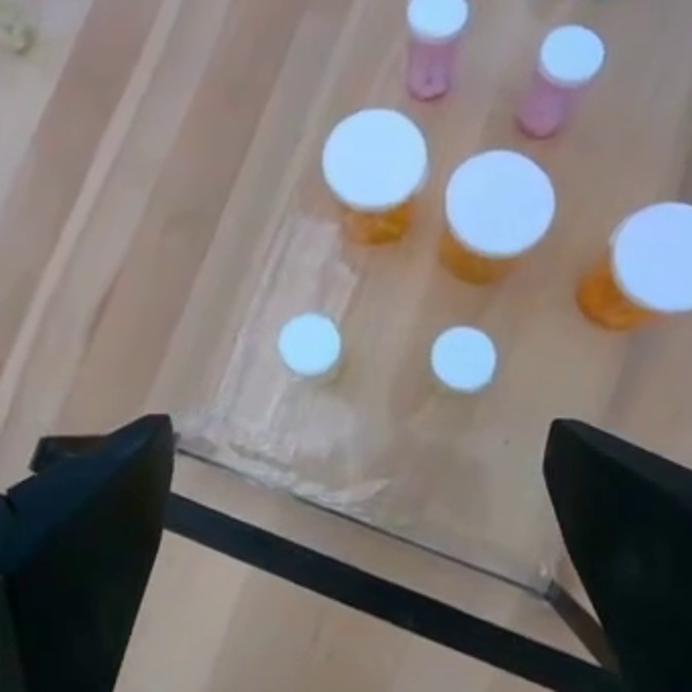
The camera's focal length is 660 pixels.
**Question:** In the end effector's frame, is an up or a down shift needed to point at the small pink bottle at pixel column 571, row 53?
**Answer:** It's up.

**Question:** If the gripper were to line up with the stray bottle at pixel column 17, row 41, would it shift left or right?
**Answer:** My answer: left.

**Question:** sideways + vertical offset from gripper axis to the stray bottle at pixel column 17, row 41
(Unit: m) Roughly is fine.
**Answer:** Go 0.20 m left and 0.10 m up.

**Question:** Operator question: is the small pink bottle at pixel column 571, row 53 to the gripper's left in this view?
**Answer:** No

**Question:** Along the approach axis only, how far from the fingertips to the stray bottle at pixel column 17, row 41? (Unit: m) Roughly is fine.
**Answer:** About 0.38 m, forward only.

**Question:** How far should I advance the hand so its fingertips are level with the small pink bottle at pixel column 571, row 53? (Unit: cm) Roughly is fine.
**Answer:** That'd be 22 cm.

